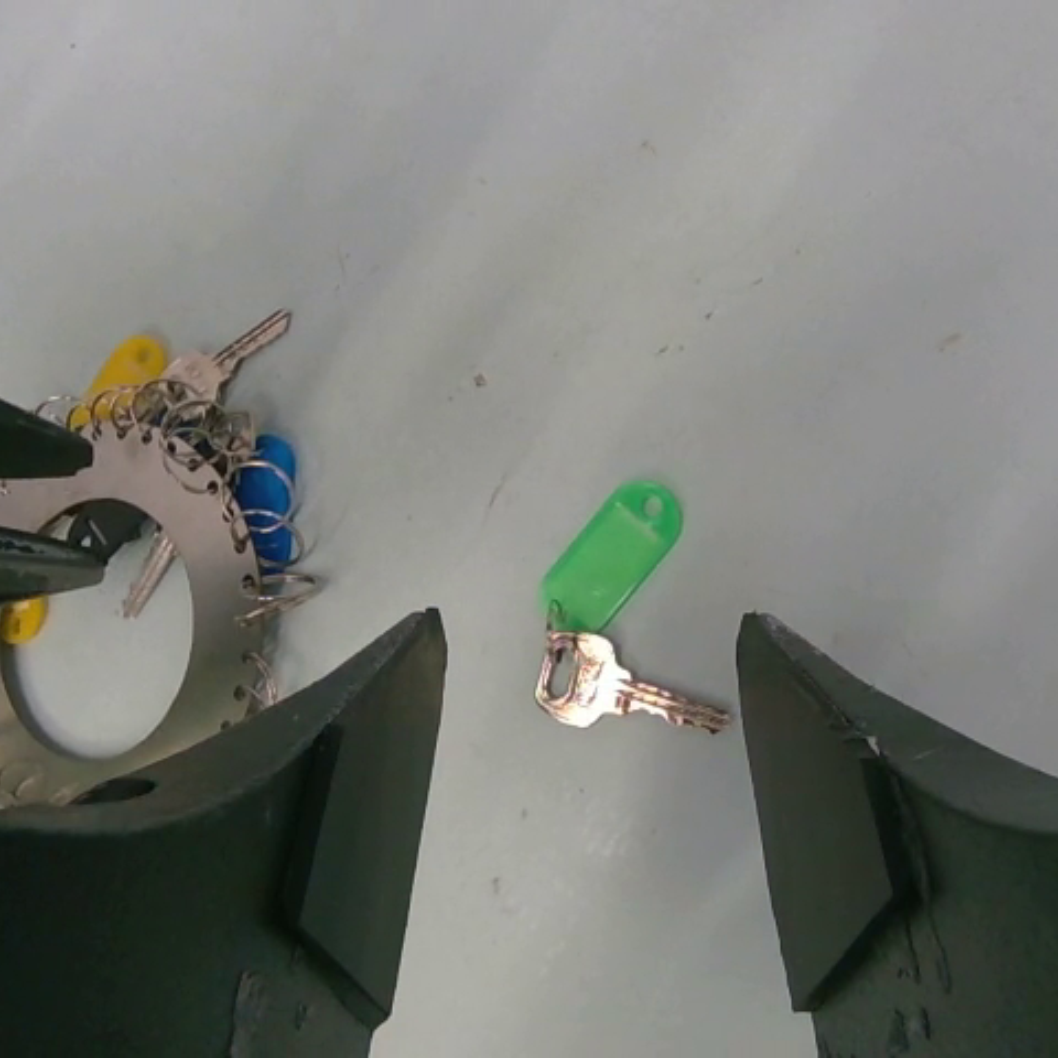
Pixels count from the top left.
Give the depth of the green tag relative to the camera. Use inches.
Maybe 9.3 inches.
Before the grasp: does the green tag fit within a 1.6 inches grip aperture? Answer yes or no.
Yes
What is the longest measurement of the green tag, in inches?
My estimate is 1.9 inches.
